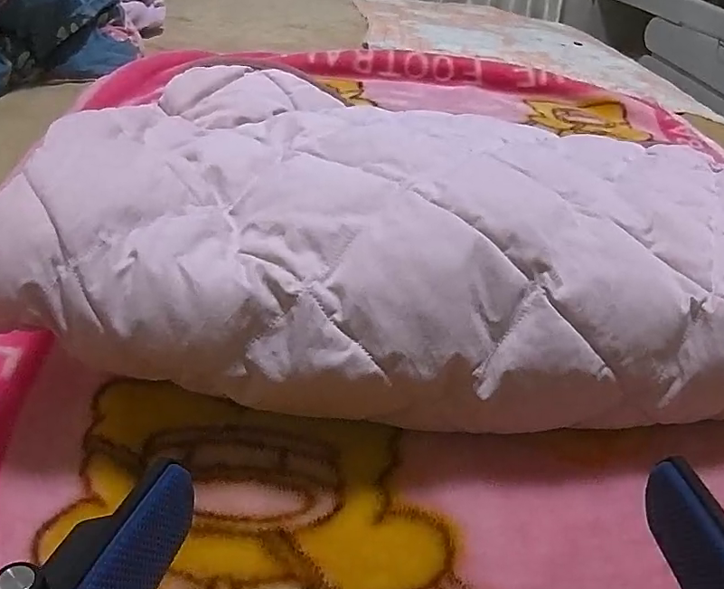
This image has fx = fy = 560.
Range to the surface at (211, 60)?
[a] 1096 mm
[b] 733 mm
b
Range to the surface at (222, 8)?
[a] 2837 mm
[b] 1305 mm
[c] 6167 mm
b
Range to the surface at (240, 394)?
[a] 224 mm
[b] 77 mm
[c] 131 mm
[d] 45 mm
a
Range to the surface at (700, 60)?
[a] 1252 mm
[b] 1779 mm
b
